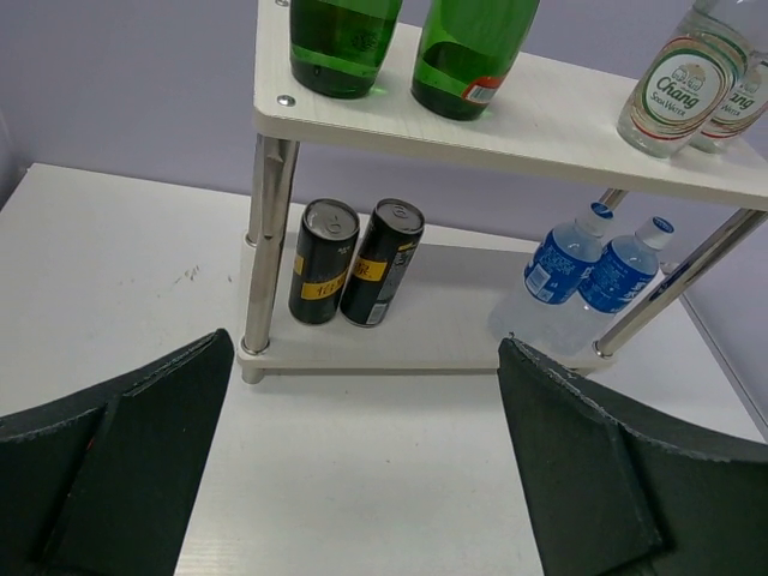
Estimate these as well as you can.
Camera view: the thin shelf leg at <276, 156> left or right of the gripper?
left
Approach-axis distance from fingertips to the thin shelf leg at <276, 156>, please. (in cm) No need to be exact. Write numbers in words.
nineteen centimetres
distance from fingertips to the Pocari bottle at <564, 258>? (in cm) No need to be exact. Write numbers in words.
forty centimetres
